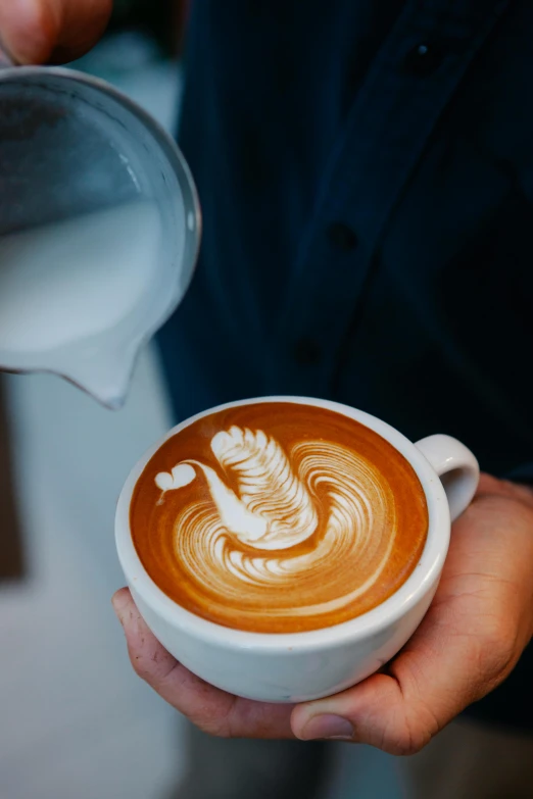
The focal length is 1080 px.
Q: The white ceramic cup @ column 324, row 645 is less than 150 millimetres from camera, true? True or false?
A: false
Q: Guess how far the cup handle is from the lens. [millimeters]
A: 399 millimetres
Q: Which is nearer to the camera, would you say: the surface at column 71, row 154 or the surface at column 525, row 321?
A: the surface at column 71, row 154
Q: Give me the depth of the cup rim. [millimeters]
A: 326 millimetres
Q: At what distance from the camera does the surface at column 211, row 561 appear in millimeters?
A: 355 millimetres
